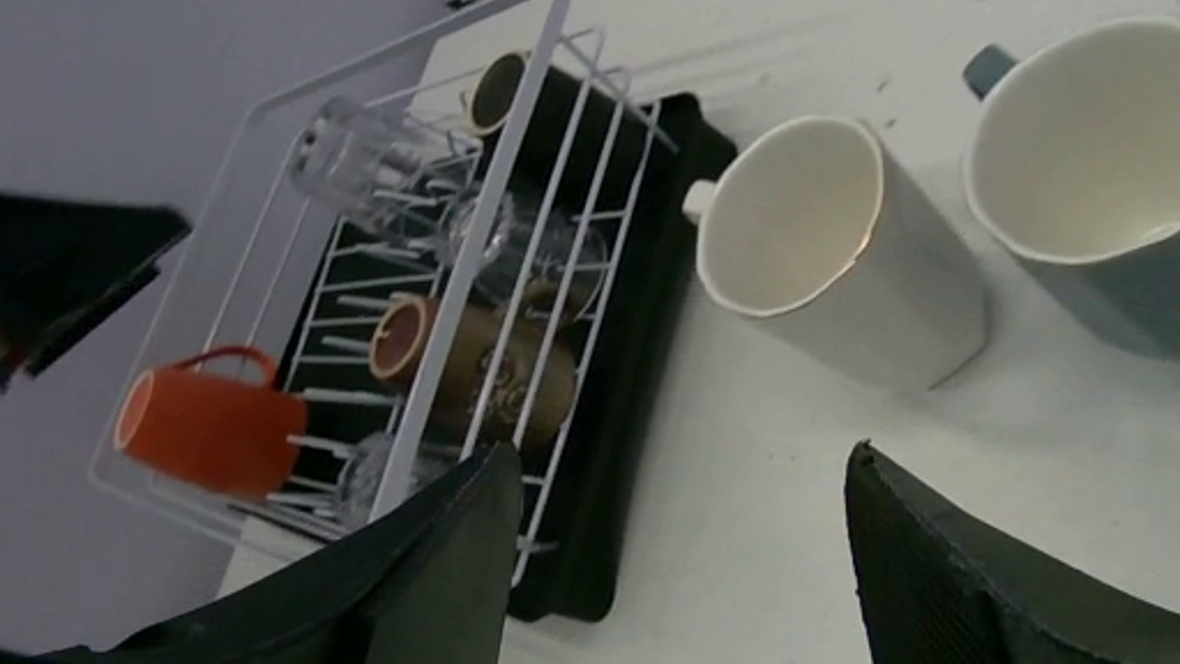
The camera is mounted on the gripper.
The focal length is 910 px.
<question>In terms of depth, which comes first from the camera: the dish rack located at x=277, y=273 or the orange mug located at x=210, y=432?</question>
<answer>The orange mug, I think.</answer>
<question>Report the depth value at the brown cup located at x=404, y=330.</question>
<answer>Depth: 41.5 cm.</answer>
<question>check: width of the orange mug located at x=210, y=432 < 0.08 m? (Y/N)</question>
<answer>N</answer>
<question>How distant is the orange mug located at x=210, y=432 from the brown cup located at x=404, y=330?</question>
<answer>approx 27.5 cm</answer>
